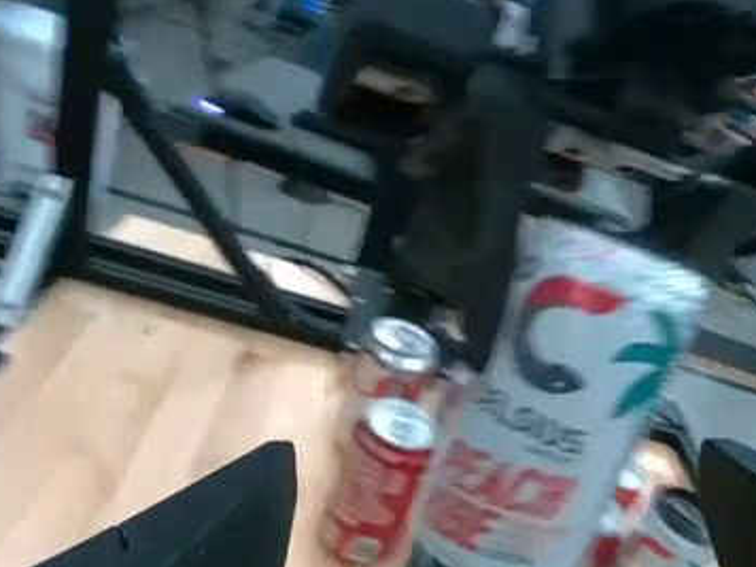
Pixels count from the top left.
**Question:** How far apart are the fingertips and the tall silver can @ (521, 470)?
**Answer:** The straight-line distance between the gripper tips and the tall silver can @ (521, 470) is 9.4 centimeters.

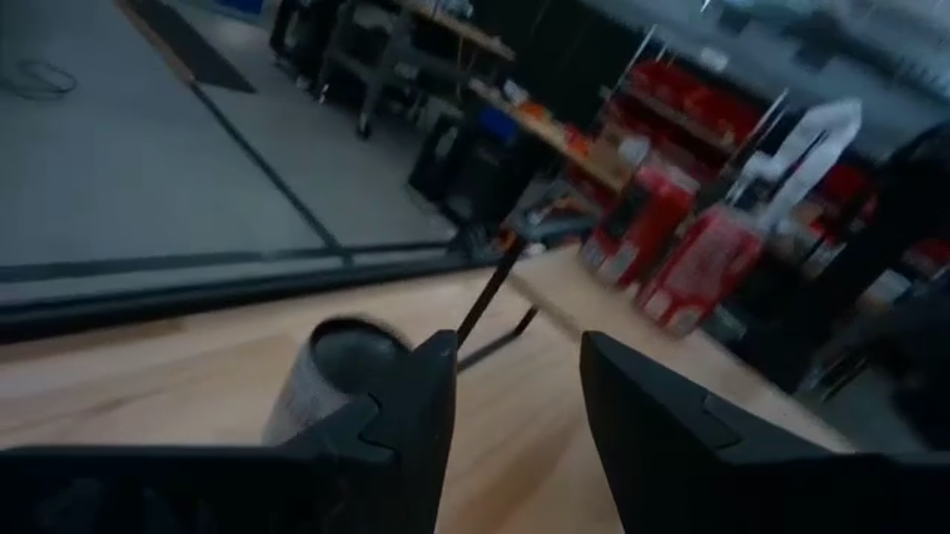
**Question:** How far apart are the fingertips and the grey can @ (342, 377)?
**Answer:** The straight-line distance between the gripper tips and the grey can @ (342, 377) is 11.7 centimeters.

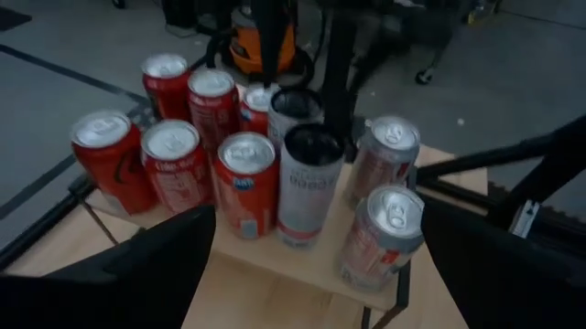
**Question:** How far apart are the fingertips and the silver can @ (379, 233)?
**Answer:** The straight-line distance between the gripper tips and the silver can @ (379, 233) is 16.3 centimeters.

